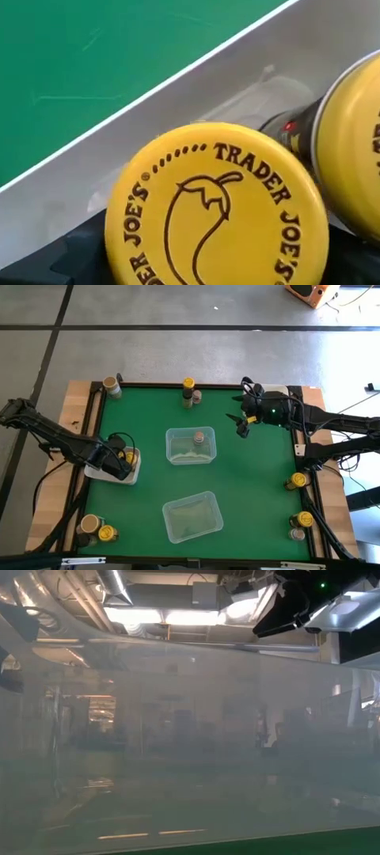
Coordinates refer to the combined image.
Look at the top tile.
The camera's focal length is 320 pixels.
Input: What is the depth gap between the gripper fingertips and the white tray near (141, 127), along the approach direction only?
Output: 1.3in.
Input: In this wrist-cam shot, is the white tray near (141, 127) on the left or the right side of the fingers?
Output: Left.
